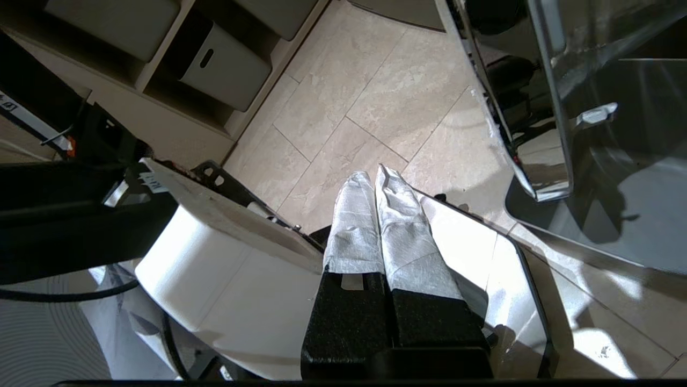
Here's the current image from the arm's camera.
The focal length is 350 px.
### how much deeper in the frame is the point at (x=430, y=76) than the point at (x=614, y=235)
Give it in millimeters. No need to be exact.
381 mm

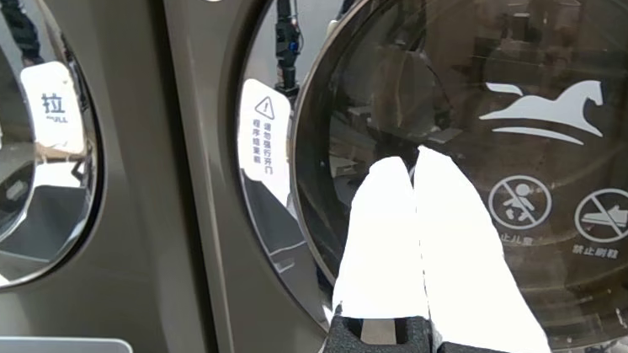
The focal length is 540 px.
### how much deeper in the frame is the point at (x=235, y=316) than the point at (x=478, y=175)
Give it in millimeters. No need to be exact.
197 mm

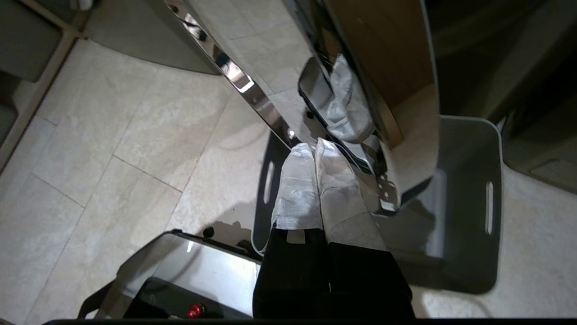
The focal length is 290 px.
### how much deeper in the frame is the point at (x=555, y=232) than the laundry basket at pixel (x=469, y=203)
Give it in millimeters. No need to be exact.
112 mm

